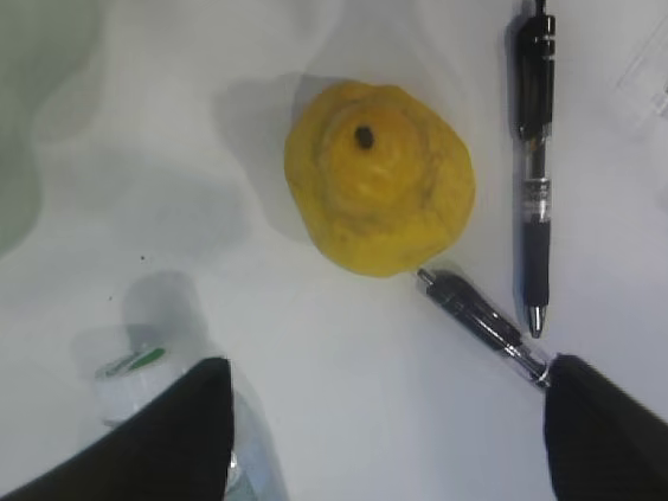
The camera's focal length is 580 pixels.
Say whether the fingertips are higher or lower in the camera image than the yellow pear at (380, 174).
Lower.
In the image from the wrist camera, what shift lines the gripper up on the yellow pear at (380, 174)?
0.2 cm to the left, 3.1 cm up.
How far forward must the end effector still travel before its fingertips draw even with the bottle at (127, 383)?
About 8.2 cm.
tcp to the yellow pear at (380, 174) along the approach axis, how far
About 6.5 cm.
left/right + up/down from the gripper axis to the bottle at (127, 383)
9.5 cm to the left, 5.2 cm down.
